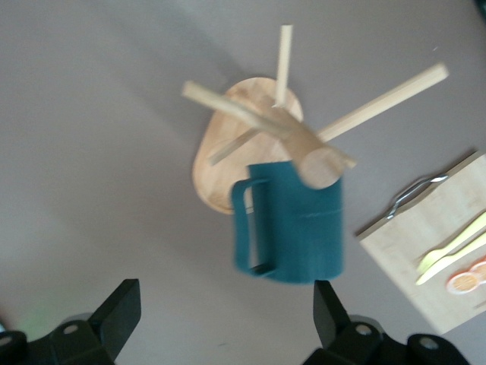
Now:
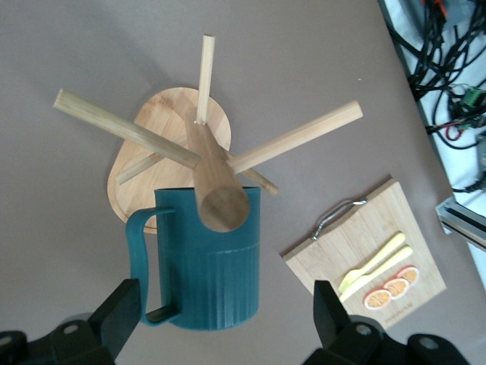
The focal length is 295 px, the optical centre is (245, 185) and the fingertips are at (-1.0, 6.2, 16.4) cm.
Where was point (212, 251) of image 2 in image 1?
[304, 213]
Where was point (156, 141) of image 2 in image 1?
[256, 118]
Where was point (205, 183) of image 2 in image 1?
[302, 148]
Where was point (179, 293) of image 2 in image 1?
[276, 252]
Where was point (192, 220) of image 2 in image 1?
[285, 187]
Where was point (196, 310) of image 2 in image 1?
[290, 266]
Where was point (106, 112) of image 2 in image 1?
[218, 97]
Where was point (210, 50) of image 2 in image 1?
[288, 38]
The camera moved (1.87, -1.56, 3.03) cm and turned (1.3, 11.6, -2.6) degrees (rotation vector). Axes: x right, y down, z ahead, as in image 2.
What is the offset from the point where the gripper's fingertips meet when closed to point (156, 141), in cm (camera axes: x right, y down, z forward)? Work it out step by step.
Same point in image 1: (256, 118)
Lens distortion: small
Corrected for the turn = (256, 118) rotated by (-1.3, -11.6, 2.6) degrees = (199, 123)
Parallax in x = 199 - 156 = 43 px
Pixels from centre = 199 - 245 = -46 px
Depth = (focal length * move right - pixels from centre * move ahead) / parallax = (295 * 1.87 - (-46) * 3.03) / 43 = (551.65 - (-139.38)) / 43 = 691.03 / 43 = 16.1 cm
Right of the camera = (x - centre x) * depth / focal length = (156 - 245) * 16.1 / 295 = -4.9 cm
Down from the camera = (y - centre y) * depth / focal length = (141 - 185) * 16.1 / 295 = -2.4 cm
From the fingertips = (right, down, depth) - fingertips = (-4.9, -2.4, 16.1) - (-1.0, 6.2, 16.4) = (-3.9, -8.6, -0.3) cm
Between the fingers? no
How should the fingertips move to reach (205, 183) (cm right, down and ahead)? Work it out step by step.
Same point in image 1: (302, 148)
Lens distortion: small
Corrected for the turn = (302, 148) rotated by (-1.3, -11.6, 2.6) degrees = (243, 157)
Parallax in x = 243 - 205 = 38 px
Pixels from centre = 243 - 245 = -2 px
Depth = (focal length * move right - pixels from centre * move ahead) / parallax = (295 * 1.87 - (-2) * 3.03) / 38 = (551.65 - (-6.06)) / 38 = 557.71 / 38 = 14.7 cm
Right of the camera = (x - centre x) * depth / focal length = (205 - 245) * 14.7 / 295 = -2.0 cm
Down from the camera = (y - centre y) * depth / focal length = (183 - 185) * 14.7 / 295 = -0.1 cm
From the fingertips = (right, down, depth) - fingertips = (-2.0, -0.1, 14.7) - (-1.0, 6.2, 16.4) = (-1.0, -6.3, -1.7) cm
Between the fingers? no
